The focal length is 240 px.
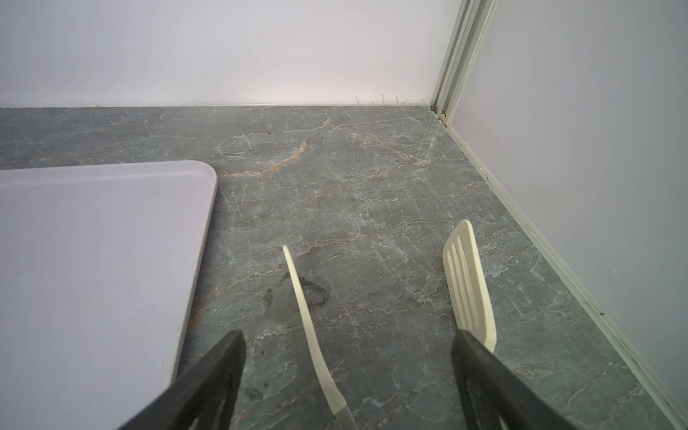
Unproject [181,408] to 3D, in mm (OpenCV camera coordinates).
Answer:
(-43, 48, 61)

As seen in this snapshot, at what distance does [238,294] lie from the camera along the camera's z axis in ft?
0.60

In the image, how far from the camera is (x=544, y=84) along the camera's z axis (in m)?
0.28

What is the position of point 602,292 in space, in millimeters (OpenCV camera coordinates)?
(228, 72, 215)

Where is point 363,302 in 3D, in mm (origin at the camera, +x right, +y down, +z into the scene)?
(13, 70, 188)

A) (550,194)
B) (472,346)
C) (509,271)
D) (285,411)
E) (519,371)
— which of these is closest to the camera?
(472,346)

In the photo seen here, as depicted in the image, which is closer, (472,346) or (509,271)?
(472,346)

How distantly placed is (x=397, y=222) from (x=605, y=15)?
262mm

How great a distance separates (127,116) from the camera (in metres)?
0.33

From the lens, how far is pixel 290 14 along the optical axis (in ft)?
1.11

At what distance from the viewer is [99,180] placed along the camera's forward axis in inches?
9.57

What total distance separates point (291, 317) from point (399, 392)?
8.5 cm

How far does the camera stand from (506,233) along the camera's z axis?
245 mm

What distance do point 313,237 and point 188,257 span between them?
0.10 m

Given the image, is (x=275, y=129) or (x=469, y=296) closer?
(x=469, y=296)

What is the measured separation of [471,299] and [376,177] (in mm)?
161

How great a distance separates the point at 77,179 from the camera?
0.788ft

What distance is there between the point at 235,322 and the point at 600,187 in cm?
32.9

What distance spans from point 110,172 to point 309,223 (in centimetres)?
21.3

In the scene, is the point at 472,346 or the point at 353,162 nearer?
the point at 472,346

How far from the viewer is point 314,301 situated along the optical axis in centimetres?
18.5

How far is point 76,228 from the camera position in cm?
20.5

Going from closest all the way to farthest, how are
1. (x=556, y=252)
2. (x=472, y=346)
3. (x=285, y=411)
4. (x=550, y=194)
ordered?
(x=472, y=346) < (x=285, y=411) < (x=556, y=252) < (x=550, y=194)
